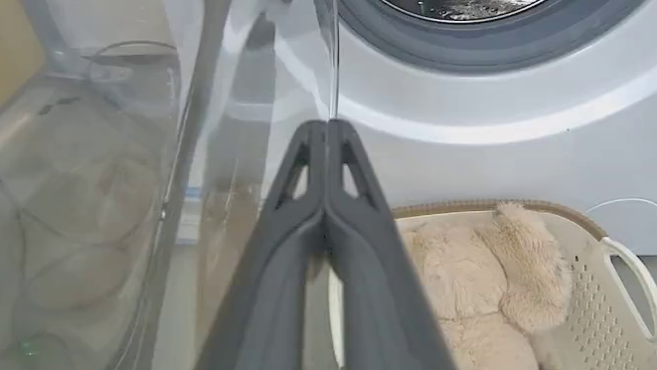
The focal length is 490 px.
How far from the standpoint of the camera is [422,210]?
564mm

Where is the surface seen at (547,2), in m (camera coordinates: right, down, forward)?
(0.219, -0.181, 0.457)

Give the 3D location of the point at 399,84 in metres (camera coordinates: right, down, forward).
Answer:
(0.073, -0.103, 0.489)

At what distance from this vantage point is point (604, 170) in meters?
0.529

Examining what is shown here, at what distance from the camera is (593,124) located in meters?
0.485

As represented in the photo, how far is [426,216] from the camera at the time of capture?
1.843ft

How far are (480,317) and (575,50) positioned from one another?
27.7 cm

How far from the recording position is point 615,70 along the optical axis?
456 mm

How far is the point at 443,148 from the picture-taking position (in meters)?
0.524

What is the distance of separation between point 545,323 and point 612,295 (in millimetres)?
80

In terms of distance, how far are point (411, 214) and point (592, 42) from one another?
260 millimetres

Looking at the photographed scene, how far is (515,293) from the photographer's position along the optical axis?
1.651 feet

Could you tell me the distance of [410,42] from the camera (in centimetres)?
45.9

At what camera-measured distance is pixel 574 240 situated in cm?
54.5

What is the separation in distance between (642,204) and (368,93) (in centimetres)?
35.3

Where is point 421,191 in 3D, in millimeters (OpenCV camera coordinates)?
(108, 7, 570)

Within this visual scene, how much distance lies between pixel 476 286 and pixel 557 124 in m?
0.185

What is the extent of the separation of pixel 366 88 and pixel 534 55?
168 mm

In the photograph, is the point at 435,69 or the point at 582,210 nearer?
the point at 435,69
